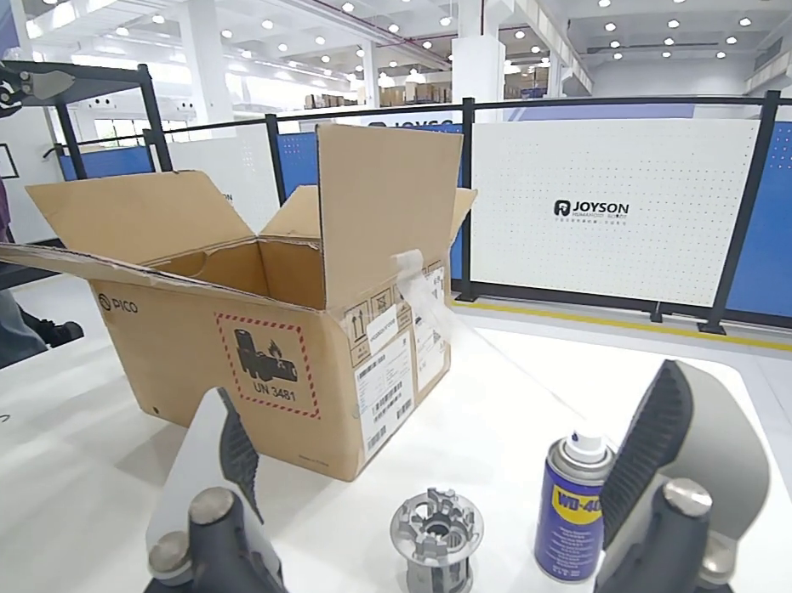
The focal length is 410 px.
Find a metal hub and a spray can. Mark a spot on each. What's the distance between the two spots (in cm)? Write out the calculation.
Metal hub: pixel (436, 530), depth ≈ 24.8 cm
Spray can: pixel (580, 461), depth ≈ 23.4 cm
Difference in the image plane ≈ 9.3 cm
Depth difference = 24.8 - 23.4 = 1.4 cm
Straight-line distance = sqrt(difference in the image plane^2 + depth difference^2) = sqrt(9.3^2 + 1.4^2) = 9.4 cm
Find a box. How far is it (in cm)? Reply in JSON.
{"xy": [296, 318], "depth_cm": 30.0}
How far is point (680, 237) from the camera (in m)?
2.16
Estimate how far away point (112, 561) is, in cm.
29.3
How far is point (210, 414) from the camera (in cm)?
10.1
